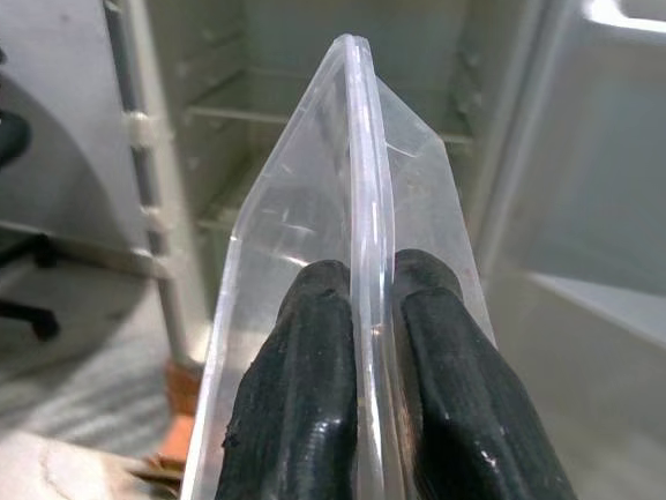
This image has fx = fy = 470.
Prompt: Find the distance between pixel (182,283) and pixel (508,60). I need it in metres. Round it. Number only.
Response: 0.51

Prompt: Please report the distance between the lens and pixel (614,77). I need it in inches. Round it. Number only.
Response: 12

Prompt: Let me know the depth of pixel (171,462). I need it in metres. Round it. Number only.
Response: 0.80

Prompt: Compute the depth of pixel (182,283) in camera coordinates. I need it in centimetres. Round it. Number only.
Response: 68

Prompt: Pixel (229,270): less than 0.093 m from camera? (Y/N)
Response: N

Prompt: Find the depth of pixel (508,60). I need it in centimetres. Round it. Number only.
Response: 45

